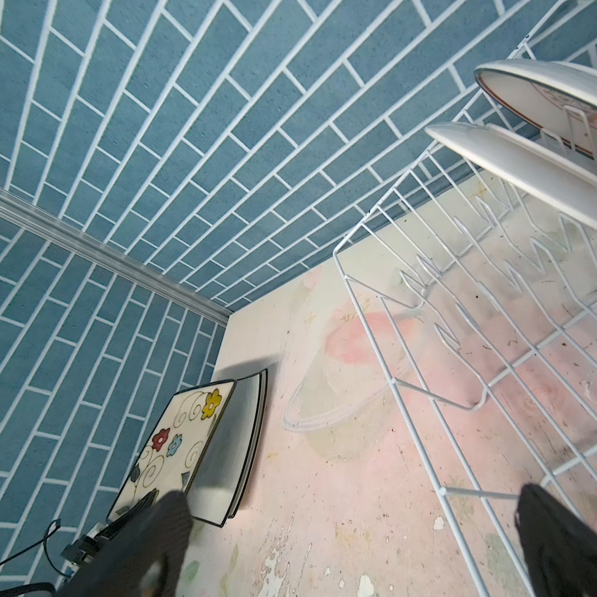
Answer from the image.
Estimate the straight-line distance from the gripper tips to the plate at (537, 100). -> 37.7 cm
